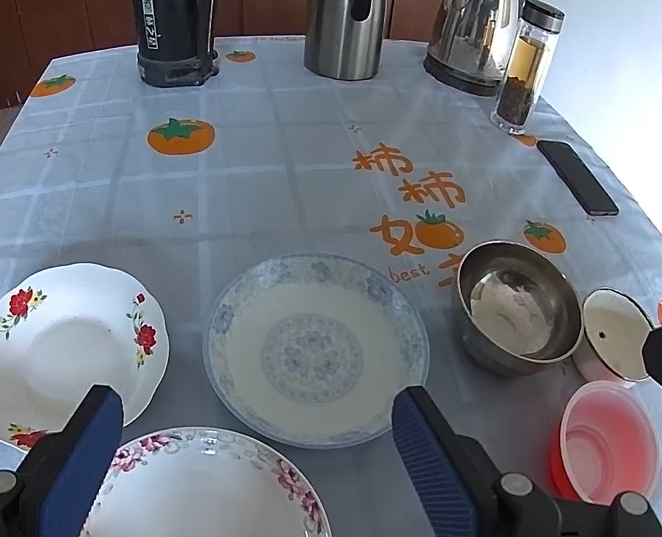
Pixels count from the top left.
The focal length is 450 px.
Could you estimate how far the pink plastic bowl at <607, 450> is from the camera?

The camera is 329 millimeters from the pink plastic bowl at <607, 450>.

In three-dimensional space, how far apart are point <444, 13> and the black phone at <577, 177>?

It comes to 370 millimeters.

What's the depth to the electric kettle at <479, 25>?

Its depth is about 668 millimeters.

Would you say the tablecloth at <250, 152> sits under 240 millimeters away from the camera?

No.

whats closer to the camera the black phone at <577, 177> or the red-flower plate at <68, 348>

Looks like the red-flower plate.

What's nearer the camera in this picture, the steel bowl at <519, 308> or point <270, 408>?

It looks like point <270, 408> is nearer.

